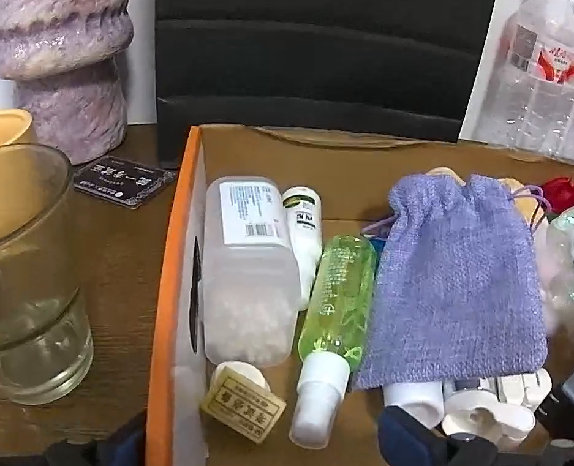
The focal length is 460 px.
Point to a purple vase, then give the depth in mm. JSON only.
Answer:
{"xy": [54, 16], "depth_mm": 282}

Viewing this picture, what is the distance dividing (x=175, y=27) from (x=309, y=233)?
186 mm

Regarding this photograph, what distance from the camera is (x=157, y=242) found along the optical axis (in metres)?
0.30

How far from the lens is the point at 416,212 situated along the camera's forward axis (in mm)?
261

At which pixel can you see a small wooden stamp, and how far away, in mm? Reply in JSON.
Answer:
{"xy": [241, 408], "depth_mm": 183}

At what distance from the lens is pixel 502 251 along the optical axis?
0.667 feet

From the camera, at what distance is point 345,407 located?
20.8 cm

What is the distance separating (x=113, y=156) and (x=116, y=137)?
19mm

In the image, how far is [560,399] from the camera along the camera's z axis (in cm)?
18.9

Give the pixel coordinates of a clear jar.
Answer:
(247, 272)

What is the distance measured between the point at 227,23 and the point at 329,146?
12.2 centimetres

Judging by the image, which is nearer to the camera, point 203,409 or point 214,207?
point 203,409

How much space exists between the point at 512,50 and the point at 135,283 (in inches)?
17.08

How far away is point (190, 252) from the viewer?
0.20 meters

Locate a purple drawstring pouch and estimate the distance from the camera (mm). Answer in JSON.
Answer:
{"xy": [456, 286], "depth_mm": 209}

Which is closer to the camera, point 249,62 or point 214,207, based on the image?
point 214,207

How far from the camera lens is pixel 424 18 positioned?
0.32 m

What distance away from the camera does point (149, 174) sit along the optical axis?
36.5 centimetres

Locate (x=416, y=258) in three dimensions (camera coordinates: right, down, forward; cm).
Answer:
(7.1, 1.3, 24.4)

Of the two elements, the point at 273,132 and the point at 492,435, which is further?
the point at 273,132

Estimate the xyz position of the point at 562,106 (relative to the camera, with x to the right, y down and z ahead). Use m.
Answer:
(0.308, -0.155, 0.436)

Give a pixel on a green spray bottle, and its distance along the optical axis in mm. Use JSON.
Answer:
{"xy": [332, 310], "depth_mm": 223}

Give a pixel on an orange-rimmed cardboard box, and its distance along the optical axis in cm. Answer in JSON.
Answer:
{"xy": [174, 275], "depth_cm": 17.3}
